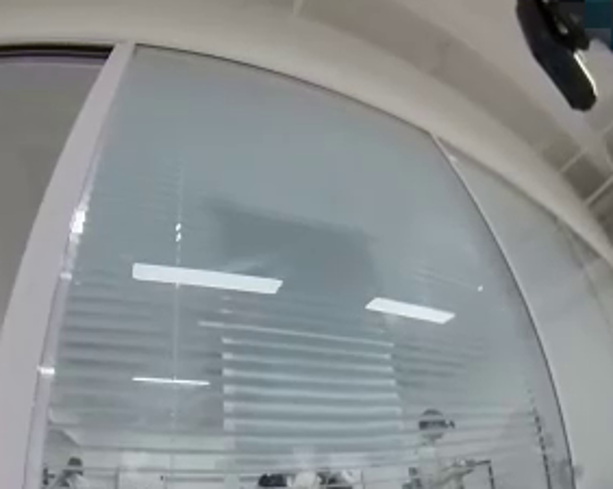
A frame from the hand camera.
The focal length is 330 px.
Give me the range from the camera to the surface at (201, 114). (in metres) about 0.730 meters
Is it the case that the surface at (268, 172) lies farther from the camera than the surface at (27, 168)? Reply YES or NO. NO
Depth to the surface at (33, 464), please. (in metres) about 0.188 meters
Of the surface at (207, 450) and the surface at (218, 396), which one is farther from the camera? the surface at (218, 396)
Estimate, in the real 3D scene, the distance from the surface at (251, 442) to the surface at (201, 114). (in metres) about 0.680 meters
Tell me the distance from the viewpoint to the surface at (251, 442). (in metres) about 0.338 meters
